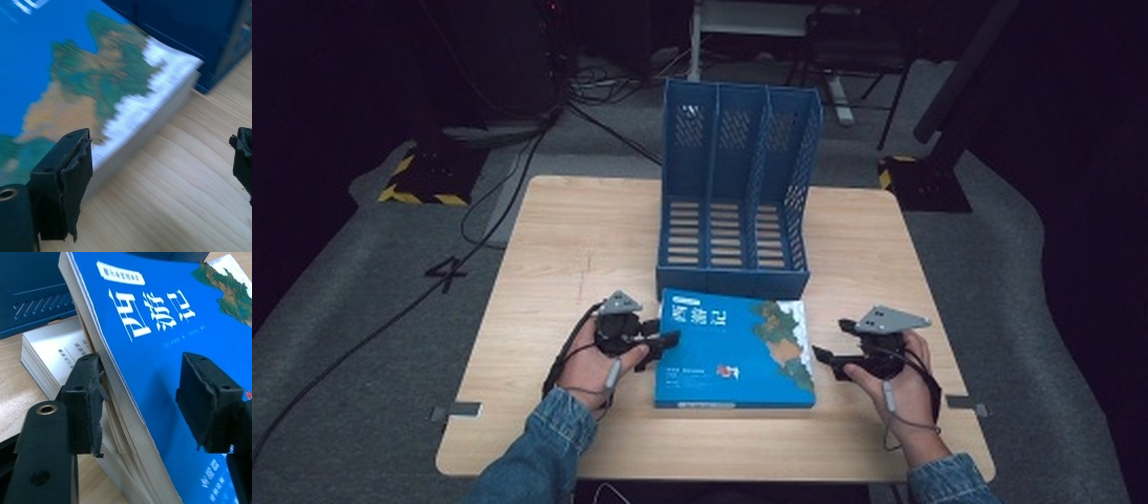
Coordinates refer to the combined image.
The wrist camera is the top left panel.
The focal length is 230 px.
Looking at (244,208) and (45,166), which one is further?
(244,208)

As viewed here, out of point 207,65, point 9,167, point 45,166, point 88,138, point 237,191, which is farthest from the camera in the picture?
point 207,65

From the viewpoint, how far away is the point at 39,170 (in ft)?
0.221

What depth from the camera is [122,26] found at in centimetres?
17.1

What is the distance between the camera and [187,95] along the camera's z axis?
17.4cm

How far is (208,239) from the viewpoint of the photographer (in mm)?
130

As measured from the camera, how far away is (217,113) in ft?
0.593

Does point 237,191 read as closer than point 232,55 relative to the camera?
Yes

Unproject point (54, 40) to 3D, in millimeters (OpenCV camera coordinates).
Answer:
(-52, -62, 169)

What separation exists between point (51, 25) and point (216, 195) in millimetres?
170

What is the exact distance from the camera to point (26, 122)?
0.137 metres

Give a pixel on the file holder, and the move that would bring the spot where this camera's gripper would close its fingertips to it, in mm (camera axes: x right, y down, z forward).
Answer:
[193,26], offset (33, -80, 53)

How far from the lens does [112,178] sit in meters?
0.153

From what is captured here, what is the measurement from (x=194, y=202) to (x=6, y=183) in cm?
10.8

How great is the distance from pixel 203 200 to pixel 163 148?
4.5cm

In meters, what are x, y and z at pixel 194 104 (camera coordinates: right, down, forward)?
(0.058, -0.018, 0.187)

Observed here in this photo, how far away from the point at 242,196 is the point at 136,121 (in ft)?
0.284

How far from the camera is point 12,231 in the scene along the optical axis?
52mm
